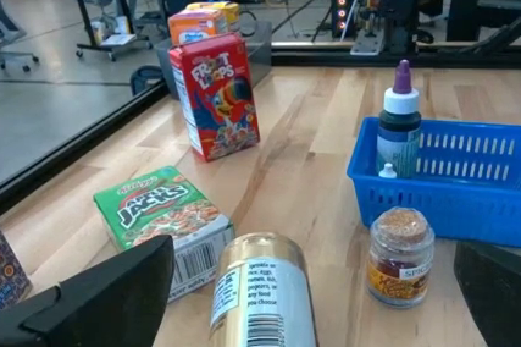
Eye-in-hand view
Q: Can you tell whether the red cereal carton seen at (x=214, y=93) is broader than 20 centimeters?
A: no
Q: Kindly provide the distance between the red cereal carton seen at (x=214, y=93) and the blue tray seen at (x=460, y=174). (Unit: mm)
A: 298 millimeters
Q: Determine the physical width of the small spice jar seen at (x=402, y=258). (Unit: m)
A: 0.044 meters
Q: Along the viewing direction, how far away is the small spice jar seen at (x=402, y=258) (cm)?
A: 27.8 centimeters
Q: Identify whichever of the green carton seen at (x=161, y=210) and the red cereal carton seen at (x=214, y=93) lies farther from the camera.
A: the red cereal carton
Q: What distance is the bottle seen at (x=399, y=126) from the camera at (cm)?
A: 37.9 centimeters
